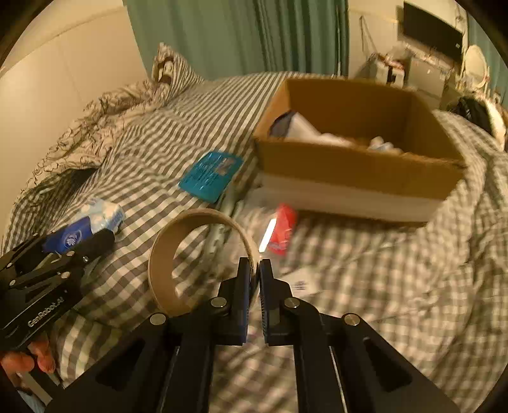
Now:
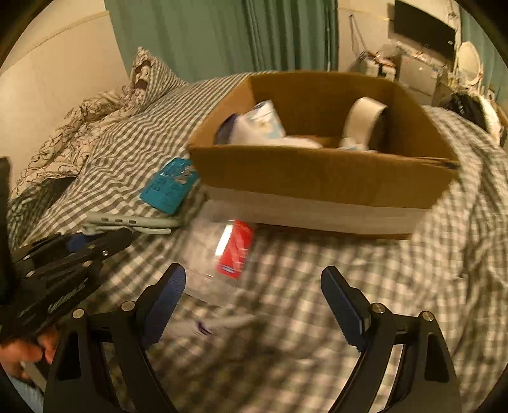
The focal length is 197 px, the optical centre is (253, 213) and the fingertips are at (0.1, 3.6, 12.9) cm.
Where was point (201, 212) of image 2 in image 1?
[248, 199]
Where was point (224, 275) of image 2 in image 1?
[273, 256]
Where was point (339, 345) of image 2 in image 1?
[379, 312]
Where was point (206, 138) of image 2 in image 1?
[264, 134]
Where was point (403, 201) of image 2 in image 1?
[422, 193]
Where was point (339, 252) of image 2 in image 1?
[371, 236]
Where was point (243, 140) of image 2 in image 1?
[298, 136]
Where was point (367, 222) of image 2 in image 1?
[393, 211]
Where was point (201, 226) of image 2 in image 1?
[251, 211]
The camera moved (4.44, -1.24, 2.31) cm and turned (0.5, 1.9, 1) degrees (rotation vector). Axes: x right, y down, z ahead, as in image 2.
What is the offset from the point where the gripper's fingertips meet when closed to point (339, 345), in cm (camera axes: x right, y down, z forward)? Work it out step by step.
In image 1: (379, 312)
Lens distortion: too large to triangulate
Estimated depth ≈ 11.7 cm
Right of the camera ≈ 6.7 cm
Down from the camera ≈ 10.4 cm
From the fingertips = (right, down, depth) - fingertips = (6.7, 10.4, 11.7) - (0.1, 3.6, 12.9) = (6.6, 6.8, -1.2) cm
Between the fingers? no
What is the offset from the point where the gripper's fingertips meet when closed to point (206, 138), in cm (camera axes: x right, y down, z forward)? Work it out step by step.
In image 1: (264, 134)
Lens distortion: too large to triangulate
Estimated depth ≈ 16.1 cm
Right of the camera ≈ -4.2 cm
Down from the camera ≈ -6.5 cm
From the fingertips = (right, down, depth) - fingertips = (-4.2, -6.5, 16.1) - (0.1, 3.6, 12.9) = (-4.3, -10.1, 3.2) cm
Between the fingers? no
